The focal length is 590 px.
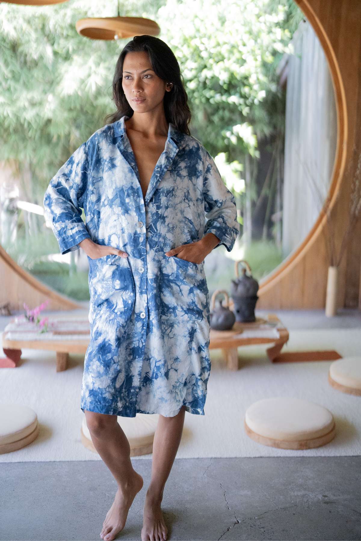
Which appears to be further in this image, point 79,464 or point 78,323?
point 78,323

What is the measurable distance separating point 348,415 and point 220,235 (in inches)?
59.3

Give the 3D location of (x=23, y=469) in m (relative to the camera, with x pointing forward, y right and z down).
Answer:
(2.37, -0.63, 0.81)

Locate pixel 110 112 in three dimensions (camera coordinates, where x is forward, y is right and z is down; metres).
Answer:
(5.55, -0.66, -1.50)

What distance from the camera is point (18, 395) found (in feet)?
10.5

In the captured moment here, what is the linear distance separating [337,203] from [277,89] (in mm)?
1293

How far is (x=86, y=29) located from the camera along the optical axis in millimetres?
3828

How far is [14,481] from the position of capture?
7.47ft

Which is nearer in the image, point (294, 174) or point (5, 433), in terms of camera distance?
point (5, 433)

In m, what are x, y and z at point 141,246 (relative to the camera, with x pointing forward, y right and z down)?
(1.77, -0.12, -0.07)

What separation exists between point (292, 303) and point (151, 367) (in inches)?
144

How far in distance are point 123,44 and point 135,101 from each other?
13.6ft

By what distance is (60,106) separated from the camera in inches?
218

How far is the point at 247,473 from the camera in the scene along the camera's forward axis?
236 centimetres

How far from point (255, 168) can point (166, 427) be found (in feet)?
13.6

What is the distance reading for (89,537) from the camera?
1905 mm

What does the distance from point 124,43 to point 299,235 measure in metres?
2.48

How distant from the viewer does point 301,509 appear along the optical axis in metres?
2.08

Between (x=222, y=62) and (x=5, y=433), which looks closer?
(x=5, y=433)

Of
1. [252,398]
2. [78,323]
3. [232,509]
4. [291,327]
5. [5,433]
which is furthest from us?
[291,327]

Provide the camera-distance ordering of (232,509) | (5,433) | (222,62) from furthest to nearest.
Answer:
(222,62) > (5,433) > (232,509)

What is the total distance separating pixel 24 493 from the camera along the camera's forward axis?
2.18 metres

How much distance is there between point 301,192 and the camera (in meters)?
5.59
